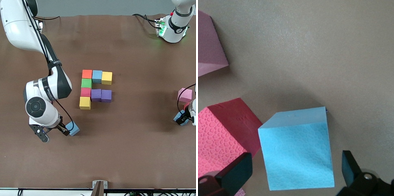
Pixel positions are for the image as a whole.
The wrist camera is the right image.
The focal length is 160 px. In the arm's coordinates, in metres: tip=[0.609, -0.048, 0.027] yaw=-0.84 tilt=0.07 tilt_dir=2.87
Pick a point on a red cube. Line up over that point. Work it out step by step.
Red cube: at (213, 138)
Spot straight below the gripper: (296, 159)
Error right in the picture: about -0.069 m
Error up in the picture: about 0.034 m
Picture right, in the arm's axes = (cos(yaw), sin(yaw)) = (cos(-0.84), sin(-0.84)) = (0.667, -0.745)
Picture up, in the arm's axes = (-sin(yaw), cos(yaw)) = (0.745, 0.667)
Move = error right * picture right + error up * picture up = -0.069 * (0.667, -0.745) + 0.034 * (0.745, 0.667) = (-0.021, 0.074) m
New position = tip + move = (0.609, -0.048) + (-0.021, 0.074) = (0.588, 0.026) m
Length of the move = sqrt((-0.021)^2 + 0.074^2) = 0.077 m
Lined up before the move (within 0.02 m)? 0.077 >= 0.02, so no
